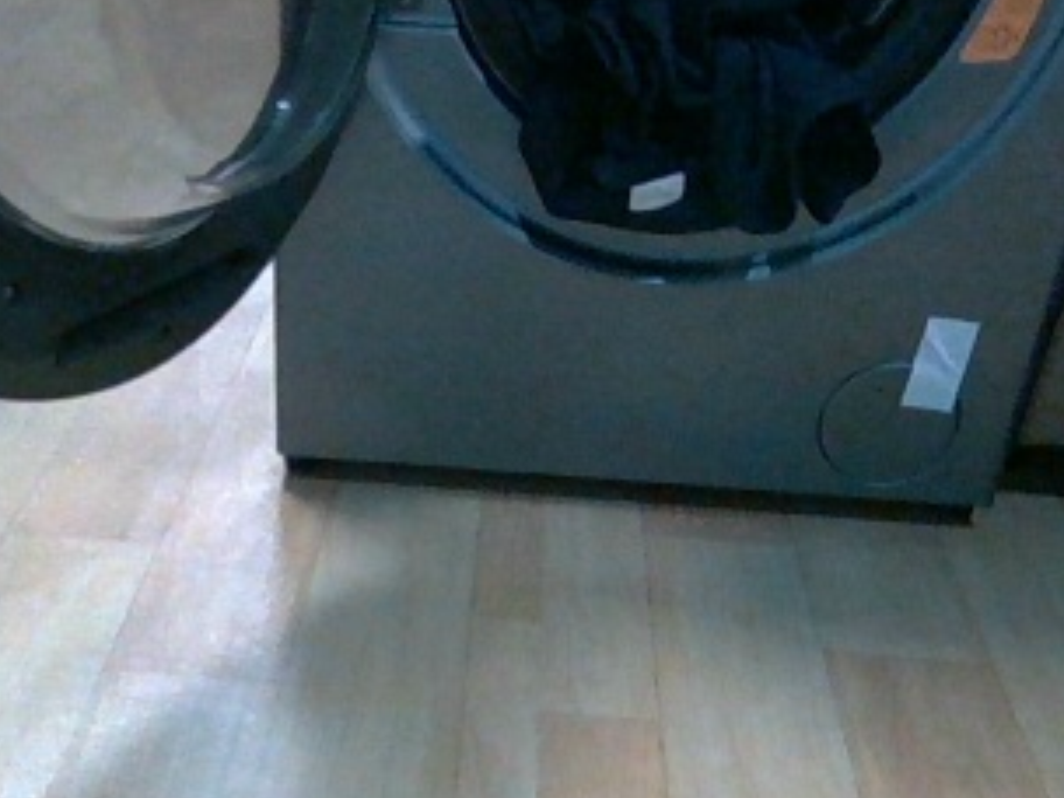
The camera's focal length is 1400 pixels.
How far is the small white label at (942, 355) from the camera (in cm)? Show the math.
Real size ≈ 7.5 cm
Edge pixels: (926, 410), (954, 320)
Size in pixels = √((954 - 926)² + (410 - 320)²) = 94 px
Distance = focal length × real size / size in pixels = 1400 × 7.5 / 94 = 111.7 cm
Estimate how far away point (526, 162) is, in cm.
101.2
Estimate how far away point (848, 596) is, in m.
1.12
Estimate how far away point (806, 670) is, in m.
1.03
